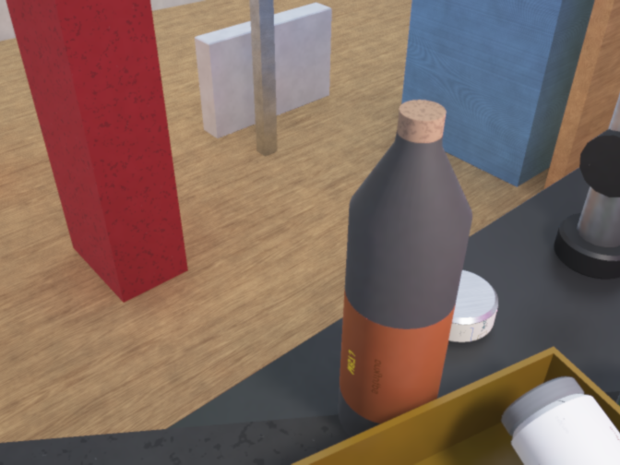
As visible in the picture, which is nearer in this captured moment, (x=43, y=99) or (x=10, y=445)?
(x=10, y=445)

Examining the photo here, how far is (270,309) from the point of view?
65.63 inches

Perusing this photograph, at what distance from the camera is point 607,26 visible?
5.694 feet

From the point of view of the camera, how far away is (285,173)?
2.186 meters

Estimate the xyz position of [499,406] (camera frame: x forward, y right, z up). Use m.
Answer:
(0.579, 0.168, -0.154)

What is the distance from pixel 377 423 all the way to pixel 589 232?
14.70 inches

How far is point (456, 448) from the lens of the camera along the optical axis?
57.6 cm

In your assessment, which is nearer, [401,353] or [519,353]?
[401,353]

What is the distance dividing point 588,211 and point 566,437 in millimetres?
367

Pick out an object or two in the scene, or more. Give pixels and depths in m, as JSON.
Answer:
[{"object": "jar", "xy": [564, 428], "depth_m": 0.461}, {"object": "bottle", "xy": [401, 274], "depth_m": 0.450}]

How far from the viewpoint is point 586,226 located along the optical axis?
761 millimetres

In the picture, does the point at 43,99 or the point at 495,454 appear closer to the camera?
the point at 495,454

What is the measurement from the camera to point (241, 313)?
1655 millimetres

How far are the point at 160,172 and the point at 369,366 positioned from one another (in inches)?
45.15

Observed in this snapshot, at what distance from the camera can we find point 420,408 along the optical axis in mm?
523

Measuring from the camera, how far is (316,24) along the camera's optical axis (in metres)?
2.433

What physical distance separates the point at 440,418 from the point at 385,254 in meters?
0.177

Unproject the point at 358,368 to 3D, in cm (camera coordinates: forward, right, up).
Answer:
(52.8, 3.9, -11.0)
